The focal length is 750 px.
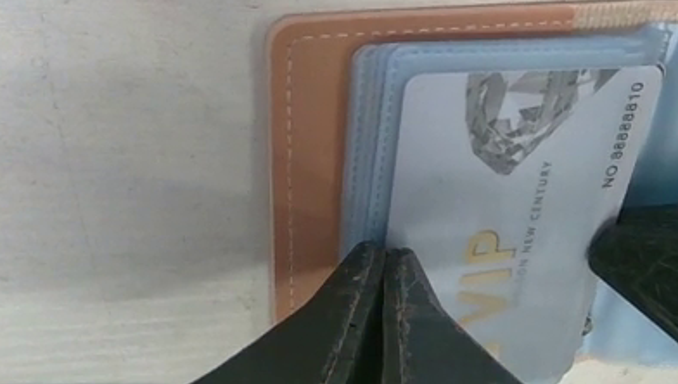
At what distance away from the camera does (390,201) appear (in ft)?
0.486

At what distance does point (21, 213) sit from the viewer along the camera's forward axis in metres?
0.135

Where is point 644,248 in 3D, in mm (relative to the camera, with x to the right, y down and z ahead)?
(65, 12, 153)

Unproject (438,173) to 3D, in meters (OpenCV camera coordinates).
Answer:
(0.020, -0.004, 0.146)

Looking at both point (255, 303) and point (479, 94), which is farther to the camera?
point (255, 303)

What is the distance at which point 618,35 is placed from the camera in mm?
147

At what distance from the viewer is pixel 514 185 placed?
150 mm

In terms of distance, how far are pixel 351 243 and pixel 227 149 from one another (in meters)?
0.033

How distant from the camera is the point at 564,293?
0.558 ft

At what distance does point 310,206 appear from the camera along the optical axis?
0.151 meters

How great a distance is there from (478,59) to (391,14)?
1.8cm

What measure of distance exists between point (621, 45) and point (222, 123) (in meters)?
0.079

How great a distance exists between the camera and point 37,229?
138mm

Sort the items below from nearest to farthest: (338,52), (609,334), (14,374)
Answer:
(338,52) → (14,374) → (609,334)

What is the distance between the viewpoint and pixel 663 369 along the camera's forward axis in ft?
0.734

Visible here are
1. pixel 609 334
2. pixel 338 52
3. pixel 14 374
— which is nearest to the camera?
pixel 338 52

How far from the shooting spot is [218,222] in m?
0.148

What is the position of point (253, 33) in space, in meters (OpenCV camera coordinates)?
(-0.014, -0.027, 0.128)

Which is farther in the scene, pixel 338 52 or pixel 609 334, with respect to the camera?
pixel 609 334

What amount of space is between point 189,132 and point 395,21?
41 millimetres

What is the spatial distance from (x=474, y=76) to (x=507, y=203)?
0.098 ft

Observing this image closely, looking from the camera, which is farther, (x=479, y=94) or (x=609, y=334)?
(x=609, y=334)
